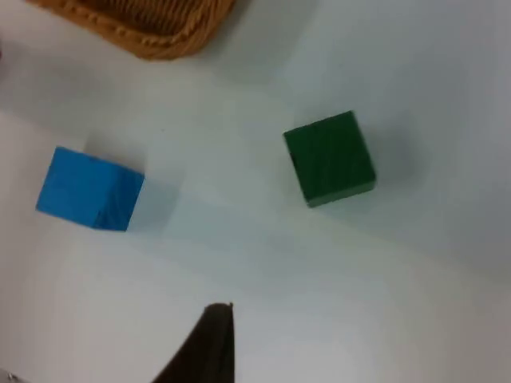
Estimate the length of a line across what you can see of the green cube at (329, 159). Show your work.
Physical span ~ 4.8 cm
Edge pixels: (295, 171), (367, 147)
Span in the image = sqrt((367 - 295)**2 + (171 - 147)**2) = 76 px
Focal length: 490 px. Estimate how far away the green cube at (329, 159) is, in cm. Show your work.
Depth = focal length * physical span / span in the image = 490 * 4.8 / 76 = 30.9 cm
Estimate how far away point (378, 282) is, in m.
0.347
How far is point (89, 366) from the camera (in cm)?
37.5
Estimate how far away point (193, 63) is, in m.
0.391
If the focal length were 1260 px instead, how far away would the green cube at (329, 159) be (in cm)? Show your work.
Depth = focal length * physical span / span in the image = 1260 * 4.8 / 76 = 79.6 cm
